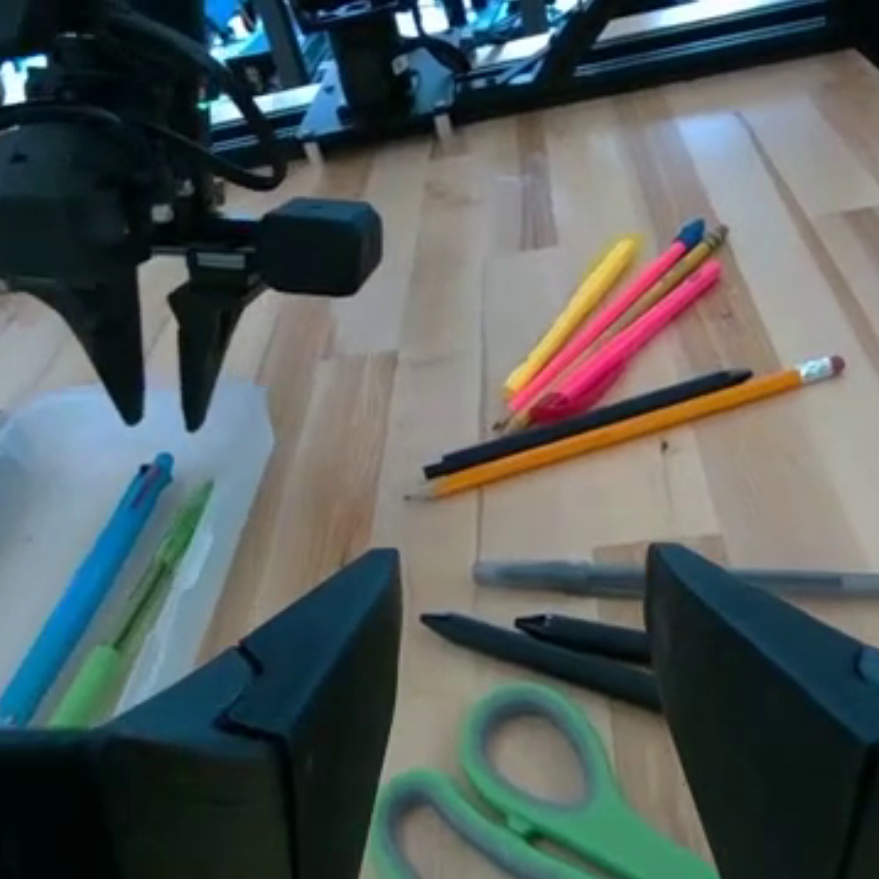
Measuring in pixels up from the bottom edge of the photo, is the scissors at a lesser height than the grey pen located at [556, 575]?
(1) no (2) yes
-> (2) yes
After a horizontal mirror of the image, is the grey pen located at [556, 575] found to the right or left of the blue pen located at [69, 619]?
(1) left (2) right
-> (1) left
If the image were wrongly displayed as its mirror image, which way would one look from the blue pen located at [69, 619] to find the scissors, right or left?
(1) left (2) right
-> (1) left
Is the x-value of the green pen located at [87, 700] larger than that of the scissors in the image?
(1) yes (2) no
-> (2) no
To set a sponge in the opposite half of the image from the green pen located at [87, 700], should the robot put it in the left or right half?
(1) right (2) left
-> (1) right
